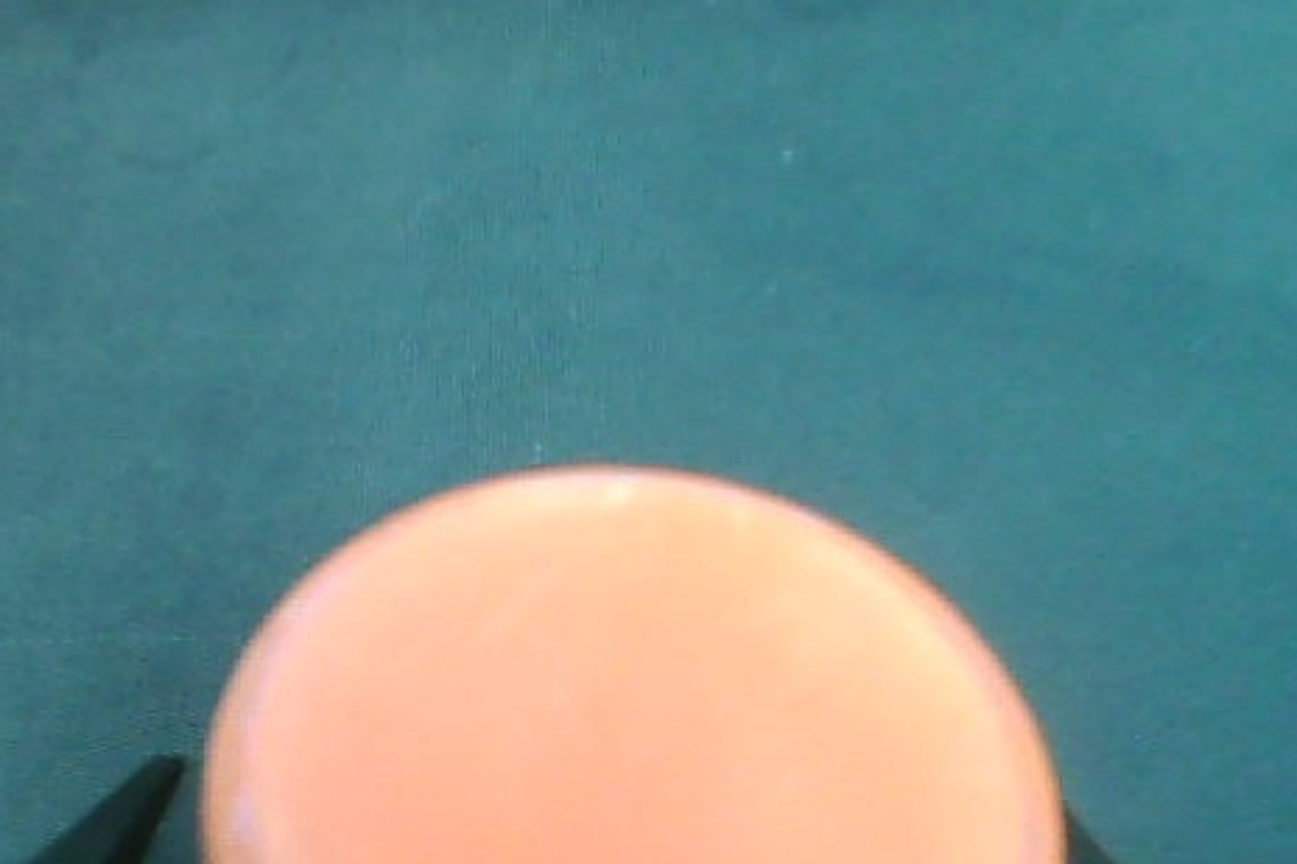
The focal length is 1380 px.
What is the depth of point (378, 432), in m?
0.48
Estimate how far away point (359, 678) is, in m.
0.08
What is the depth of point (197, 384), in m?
0.51
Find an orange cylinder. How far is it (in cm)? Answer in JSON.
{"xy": [633, 823], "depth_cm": 7.4}
